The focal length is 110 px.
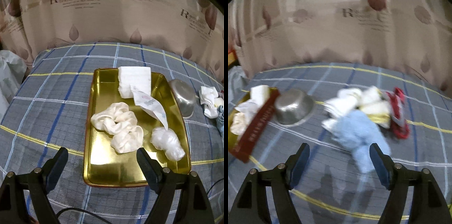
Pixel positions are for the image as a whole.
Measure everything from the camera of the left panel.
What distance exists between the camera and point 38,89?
0.846ft

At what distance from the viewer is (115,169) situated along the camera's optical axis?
6.53 inches

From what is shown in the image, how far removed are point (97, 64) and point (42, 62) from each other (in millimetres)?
254

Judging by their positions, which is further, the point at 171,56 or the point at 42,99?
the point at 171,56

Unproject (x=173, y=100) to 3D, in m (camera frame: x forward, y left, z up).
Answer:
(0.201, -0.133, 0.026)

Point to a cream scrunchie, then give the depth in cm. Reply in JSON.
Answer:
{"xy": [119, 126], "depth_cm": 17.4}

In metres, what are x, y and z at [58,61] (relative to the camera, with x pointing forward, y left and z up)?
(0.338, 0.203, 0.202)

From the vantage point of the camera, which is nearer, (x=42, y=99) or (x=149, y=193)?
(x=149, y=193)

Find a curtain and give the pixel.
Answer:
[103,20]

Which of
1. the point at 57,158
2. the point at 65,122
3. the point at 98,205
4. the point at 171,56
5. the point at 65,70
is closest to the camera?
the point at 57,158

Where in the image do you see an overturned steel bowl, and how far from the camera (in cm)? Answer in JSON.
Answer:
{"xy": [183, 96], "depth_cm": 21.8}

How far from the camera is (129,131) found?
0.18 m

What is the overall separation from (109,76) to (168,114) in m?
0.17

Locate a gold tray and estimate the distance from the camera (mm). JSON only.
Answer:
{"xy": [103, 165], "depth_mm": 167}

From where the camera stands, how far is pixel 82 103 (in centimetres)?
23.6

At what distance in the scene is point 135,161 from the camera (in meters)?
0.17

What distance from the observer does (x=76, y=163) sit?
0.543 ft

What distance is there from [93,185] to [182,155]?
0.498 ft

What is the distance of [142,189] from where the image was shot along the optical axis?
0.480 feet

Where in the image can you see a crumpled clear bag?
(167, 143)

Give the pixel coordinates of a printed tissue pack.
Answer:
(150, 105)

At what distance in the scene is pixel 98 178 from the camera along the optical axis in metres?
0.15

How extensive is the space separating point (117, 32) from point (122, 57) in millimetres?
150
